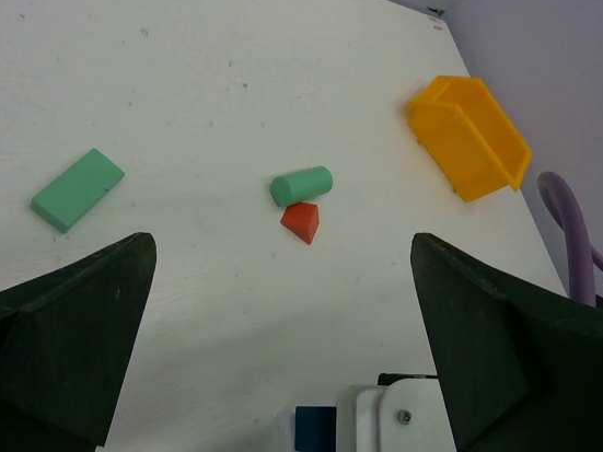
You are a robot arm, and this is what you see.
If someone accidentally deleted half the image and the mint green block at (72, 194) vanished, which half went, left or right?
Left.
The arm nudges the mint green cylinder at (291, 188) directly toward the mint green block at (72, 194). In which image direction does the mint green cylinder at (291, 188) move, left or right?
Left.
